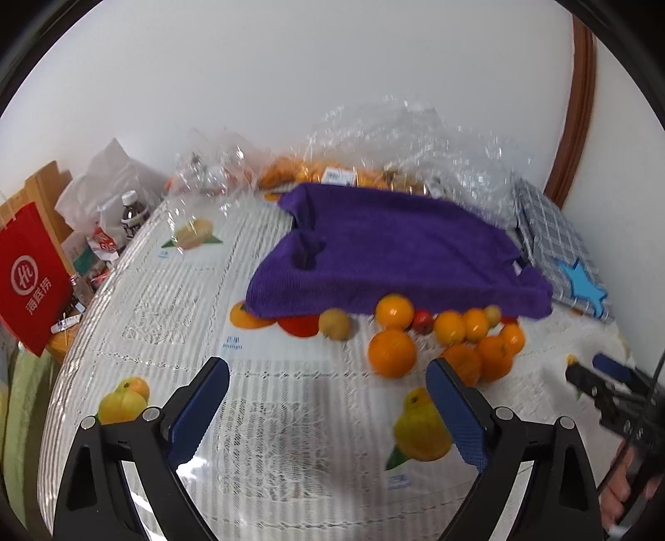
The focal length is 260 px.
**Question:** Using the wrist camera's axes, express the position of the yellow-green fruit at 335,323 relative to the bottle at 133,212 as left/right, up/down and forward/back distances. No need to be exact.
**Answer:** 35 centimetres right, 16 centimetres down and 13 centimetres back

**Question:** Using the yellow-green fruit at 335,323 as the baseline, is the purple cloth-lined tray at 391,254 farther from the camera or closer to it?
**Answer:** farther

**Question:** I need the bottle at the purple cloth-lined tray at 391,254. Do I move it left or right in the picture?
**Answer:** right

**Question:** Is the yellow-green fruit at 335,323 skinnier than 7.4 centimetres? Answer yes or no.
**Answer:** yes

